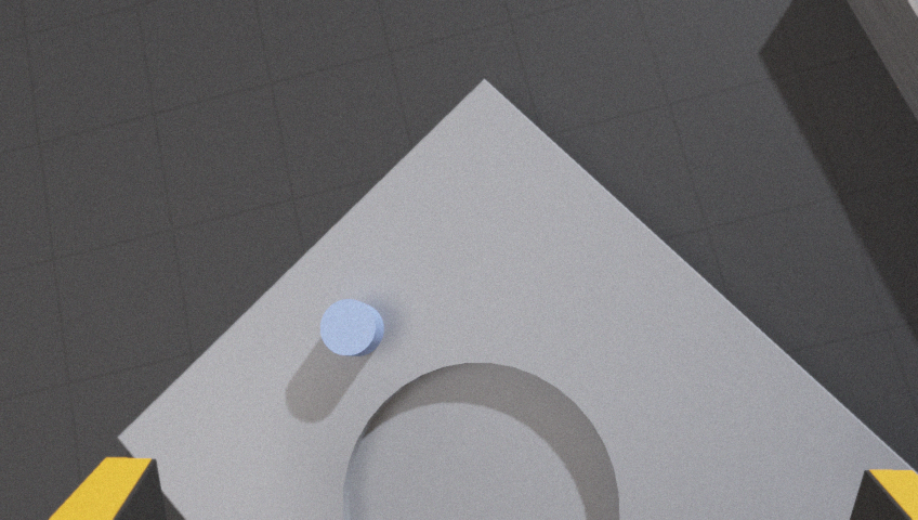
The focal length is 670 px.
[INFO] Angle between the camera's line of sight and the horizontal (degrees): 79
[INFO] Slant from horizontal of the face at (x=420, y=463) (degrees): 0
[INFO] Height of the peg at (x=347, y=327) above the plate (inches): 0.3
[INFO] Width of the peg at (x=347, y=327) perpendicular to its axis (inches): 0.4
